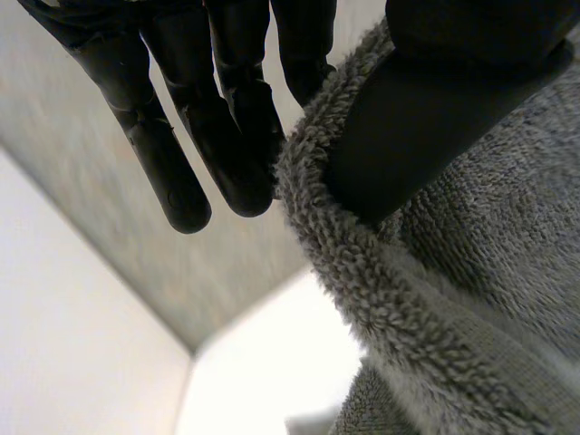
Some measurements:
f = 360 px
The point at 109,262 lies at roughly 0.729 m from the camera.
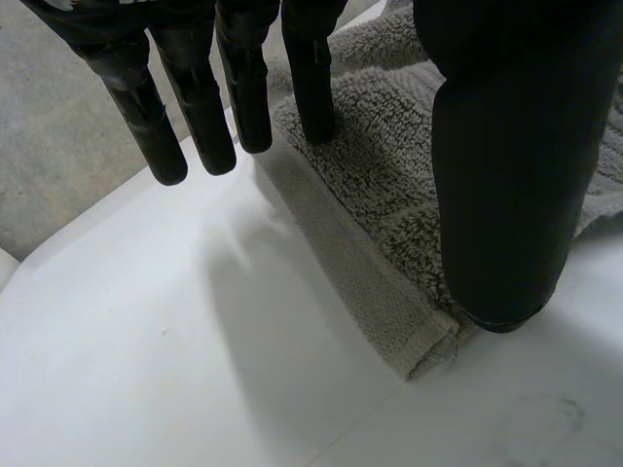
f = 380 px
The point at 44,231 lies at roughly 0.537 m from the camera.
